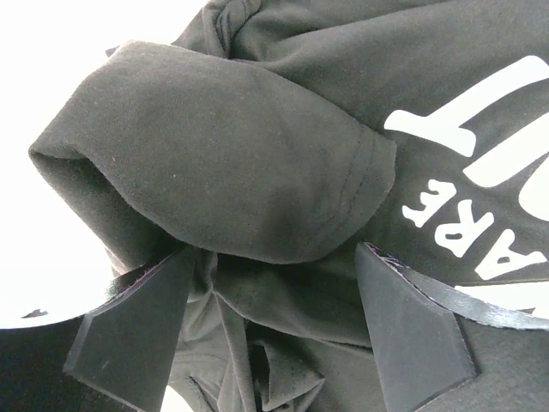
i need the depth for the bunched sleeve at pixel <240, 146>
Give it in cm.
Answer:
It's about 10.6cm away.
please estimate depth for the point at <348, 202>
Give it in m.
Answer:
Somewhere near 0.123m.
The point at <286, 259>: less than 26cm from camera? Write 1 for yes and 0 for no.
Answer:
1
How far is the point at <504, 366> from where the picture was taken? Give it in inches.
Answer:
I'd estimate 2.2in.
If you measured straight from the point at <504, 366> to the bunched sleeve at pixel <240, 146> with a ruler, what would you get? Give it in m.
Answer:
0.084m
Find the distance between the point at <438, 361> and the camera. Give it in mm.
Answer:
The point at <438, 361> sits about 75mm away.
